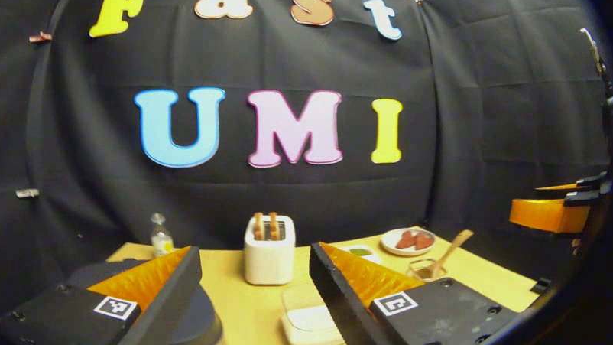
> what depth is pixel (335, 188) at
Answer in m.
0.916 meters
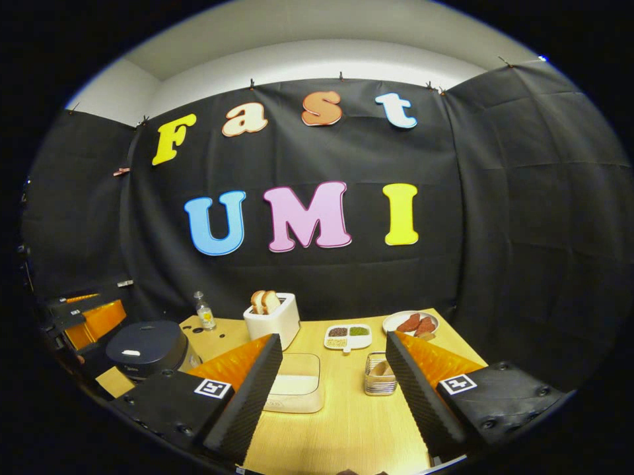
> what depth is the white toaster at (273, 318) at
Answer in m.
0.583 meters
